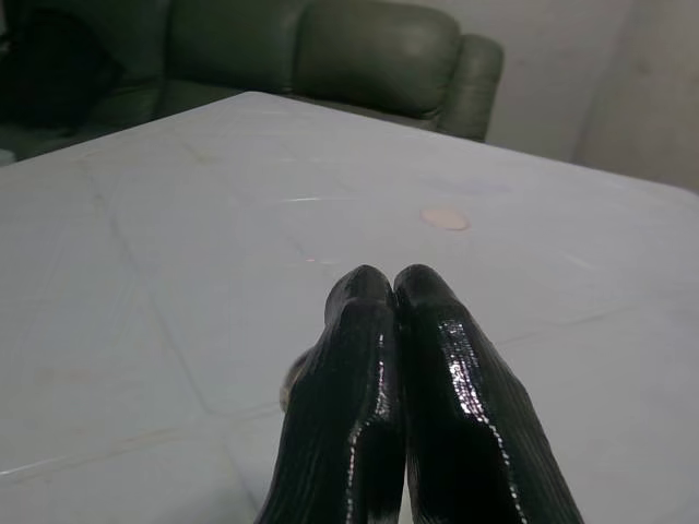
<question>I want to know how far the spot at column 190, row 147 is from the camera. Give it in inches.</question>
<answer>approximately 19.9 in</answer>
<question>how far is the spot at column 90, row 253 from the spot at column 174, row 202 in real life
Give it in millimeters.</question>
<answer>approximately 99 mm</answer>
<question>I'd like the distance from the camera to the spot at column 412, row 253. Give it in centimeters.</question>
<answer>approximately 36.2 cm</answer>
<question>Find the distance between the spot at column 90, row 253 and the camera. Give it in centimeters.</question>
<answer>approximately 29.3 cm</answer>
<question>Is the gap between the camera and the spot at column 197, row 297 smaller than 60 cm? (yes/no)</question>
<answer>yes</answer>
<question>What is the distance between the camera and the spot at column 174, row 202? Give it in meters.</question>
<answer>approximately 0.379 m</answer>
